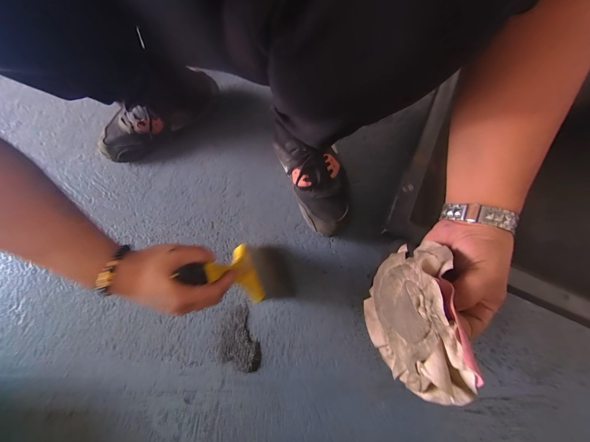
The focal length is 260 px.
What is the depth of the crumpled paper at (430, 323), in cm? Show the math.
Opposite edges: (404, 244), (444, 405)
True size across the line of sight ≈ 17.4 cm
Apparent size = √((444 - 404)² + (405 - 244)²) = 166 px
Depth = focal length × true size / apparent size = 260 × 17.4 / 166 = 27.3 cm
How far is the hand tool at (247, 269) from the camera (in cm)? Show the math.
Opposite edges: (171, 275), (294, 287)
True size across the line of sight ≈ 19.0 cm
Apparent size = √((294 - 171)² + (287 - 275)²) = 124 px
Depth = focal length × true size / apparent size = 260 × 19.0 / 124 = 39.8 cm
